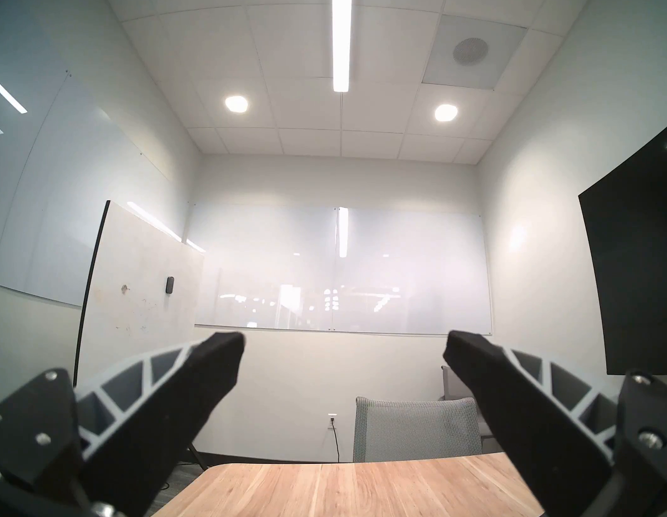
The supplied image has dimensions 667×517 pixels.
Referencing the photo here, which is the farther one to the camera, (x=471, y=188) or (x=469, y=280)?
(x=471, y=188)

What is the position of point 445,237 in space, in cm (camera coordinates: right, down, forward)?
(111.6, -21.4, 298.9)

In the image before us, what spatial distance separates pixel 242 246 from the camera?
3028 millimetres

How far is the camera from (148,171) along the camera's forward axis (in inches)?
93.48

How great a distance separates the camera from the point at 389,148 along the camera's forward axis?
3067 mm

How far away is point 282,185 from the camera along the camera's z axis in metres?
3.200

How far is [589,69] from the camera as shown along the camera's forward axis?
1.434 meters

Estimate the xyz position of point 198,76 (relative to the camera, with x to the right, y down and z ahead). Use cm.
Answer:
(-108.0, -143.4, 225.6)

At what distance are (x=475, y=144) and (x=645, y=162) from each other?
1.981 metres

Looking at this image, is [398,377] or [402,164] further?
[402,164]

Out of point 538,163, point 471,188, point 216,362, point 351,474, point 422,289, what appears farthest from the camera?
point 471,188

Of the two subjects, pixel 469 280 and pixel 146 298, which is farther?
pixel 469 280

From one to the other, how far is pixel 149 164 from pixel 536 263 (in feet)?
10.228

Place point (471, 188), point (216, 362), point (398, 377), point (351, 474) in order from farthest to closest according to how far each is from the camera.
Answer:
point (471, 188) → point (398, 377) → point (351, 474) → point (216, 362)

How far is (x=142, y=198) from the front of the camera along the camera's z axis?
233.9 cm

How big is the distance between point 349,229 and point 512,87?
6.087 feet

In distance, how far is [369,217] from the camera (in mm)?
3075

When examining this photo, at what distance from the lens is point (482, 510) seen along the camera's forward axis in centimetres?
55.6

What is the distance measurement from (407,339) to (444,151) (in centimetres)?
193.1

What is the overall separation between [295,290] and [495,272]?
1.871 m

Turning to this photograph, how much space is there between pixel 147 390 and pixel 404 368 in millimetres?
2825

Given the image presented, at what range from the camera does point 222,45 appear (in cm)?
198.3

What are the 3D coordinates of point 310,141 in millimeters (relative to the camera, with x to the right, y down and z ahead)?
(-233, -1174, 3029)
